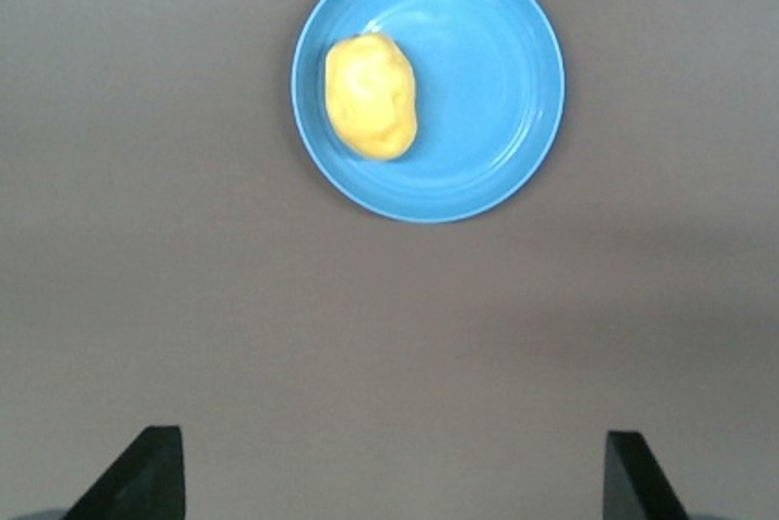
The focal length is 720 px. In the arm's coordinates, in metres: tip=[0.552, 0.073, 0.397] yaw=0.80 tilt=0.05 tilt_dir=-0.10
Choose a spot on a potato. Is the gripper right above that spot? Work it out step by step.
Potato: pixel (367, 99)
Where the gripper would land: (412, 182)
Error right in the image ≈ -0.029 m
Error up in the image ≈ 0.066 m
Image right, in the arm's axes = (cos(yaw), sin(yaw)) = (cos(0.80), sin(0.80)) = (0.697, 0.717)
Image up, in the arm's axes = (-sin(yaw), cos(yaw)) = (-0.717, 0.697)
Move = error right × image right + error up × image up = -0.029 × (0.697, 0.717) + 0.066 × (-0.717, 0.697) = (-0.068, 0.025) m
Target = tip + move = (0.552, 0.073) + (-0.068, 0.025) = (0.484, 0.098) m
Length of the move = √((-0.068)² + 0.025²) = 0.072 m
Lined up (within 0.02 m)? 0.072 ≥ 0.02, so no
